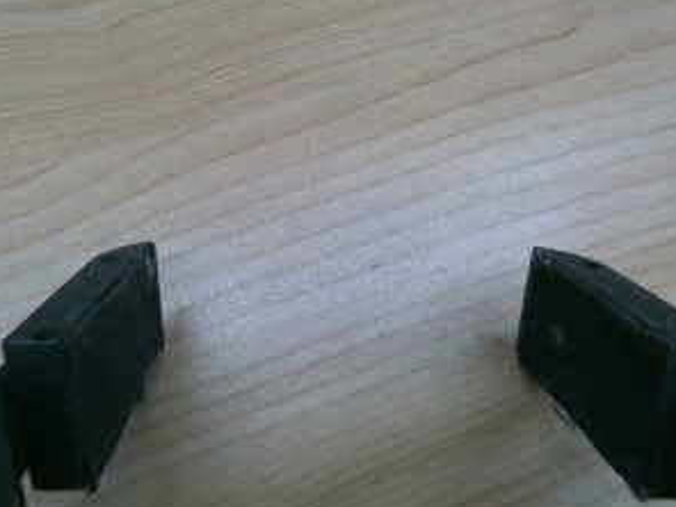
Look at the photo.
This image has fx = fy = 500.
Q: Depth reading at pixel x=65, y=327? Tell me briefly.
A: It's 6 centimeters away.
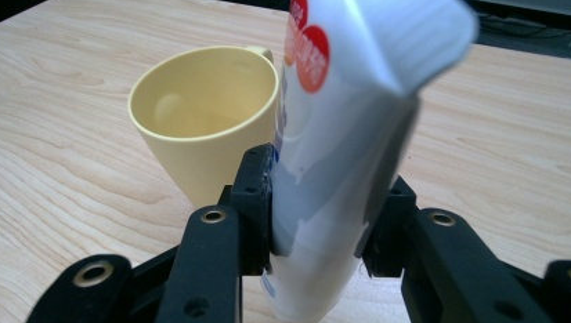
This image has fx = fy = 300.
Q: Depth reading at pixel x=277, y=83? Tell me briefly.
A: It's 17 centimeters away.
